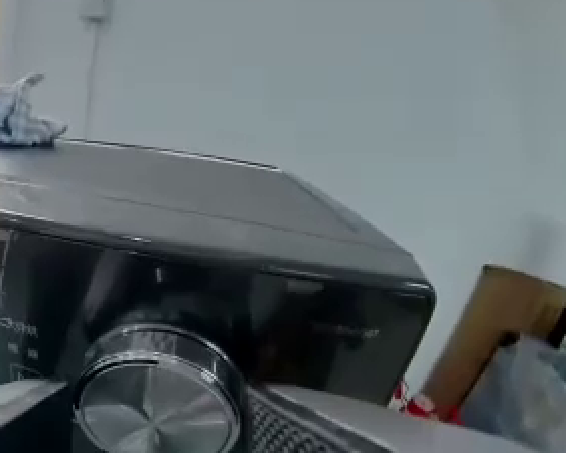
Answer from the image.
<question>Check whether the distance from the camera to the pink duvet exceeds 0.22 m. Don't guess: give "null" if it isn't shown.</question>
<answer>null</answer>
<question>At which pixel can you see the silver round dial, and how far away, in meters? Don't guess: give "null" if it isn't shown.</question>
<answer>160,409, 0.09 m</answer>
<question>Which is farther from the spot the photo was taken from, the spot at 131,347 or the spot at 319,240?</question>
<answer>That's the spot at 319,240.</answer>
